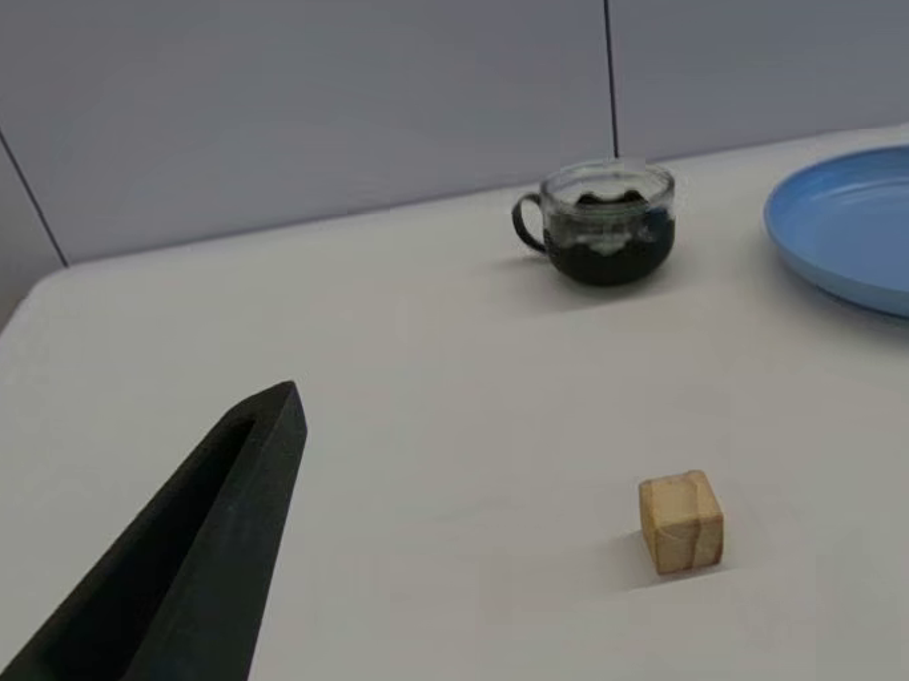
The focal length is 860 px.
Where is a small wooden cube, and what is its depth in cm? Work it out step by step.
Position in the image: (675, 499)
Edge pixels: (672, 475), (691, 568)
Size in pixels = √((691 − 672)² + (568 − 475)²) = 95 px
Physical size ≈ 3.5 cm
Depth = focal length × physical size ÷ size in pixels = 860 × 3.5 ÷ 95 = 31.7 cm
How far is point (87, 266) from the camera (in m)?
0.60
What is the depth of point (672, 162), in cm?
63.7
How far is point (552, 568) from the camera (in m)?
0.32
